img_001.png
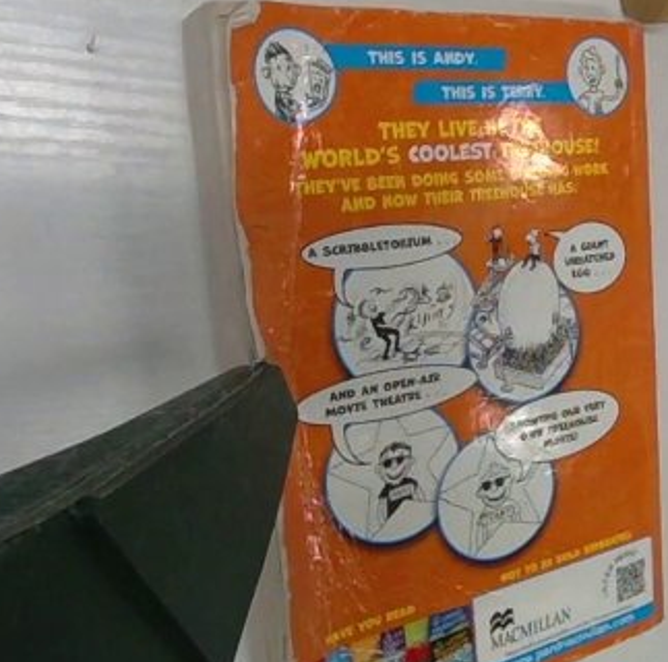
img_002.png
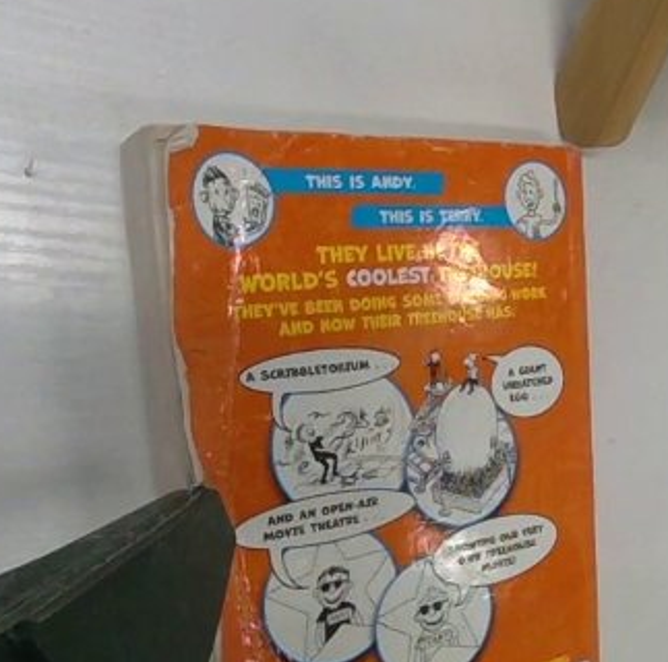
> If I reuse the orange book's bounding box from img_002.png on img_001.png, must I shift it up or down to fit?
Up
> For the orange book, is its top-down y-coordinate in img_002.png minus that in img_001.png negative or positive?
Positive
